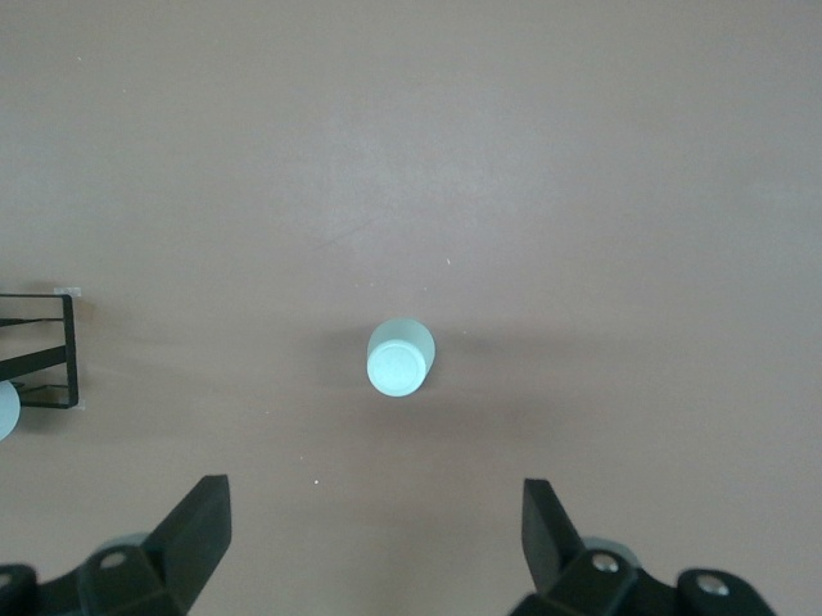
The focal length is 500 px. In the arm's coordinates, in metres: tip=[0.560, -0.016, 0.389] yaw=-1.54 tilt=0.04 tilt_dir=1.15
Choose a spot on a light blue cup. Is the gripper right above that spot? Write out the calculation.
Light blue cup: pixel (401, 345)
Where the gripper would land: (413, 337)
Offset right in the picture ~ -0.011 m
Offset up in the picture ~ -0.005 m
Picture right, in the arm's axes = (cos(yaw), sin(yaw)) = (cos(-1.54), sin(-1.54)) = (0.031, -1.000)
Picture up, in the arm's axes = (-sin(yaw), cos(yaw)) = (1.000, 0.031)
Move = offset right * picture right + offset up * picture up = -0.011 * (0.031, -1.000) + (-0.005) * (1.000, 0.031) = (-0.005, 0.011) m
Goal = tip + move = (0.560, -0.016) + (-0.005, 0.011) = (0.555, -0.005) m
Length of the move = sqrt((-0.005)**2 + 0.011**2) = 0.012 m
Lined up (within 0.02 m)? 0.012 < 0.02, so yes
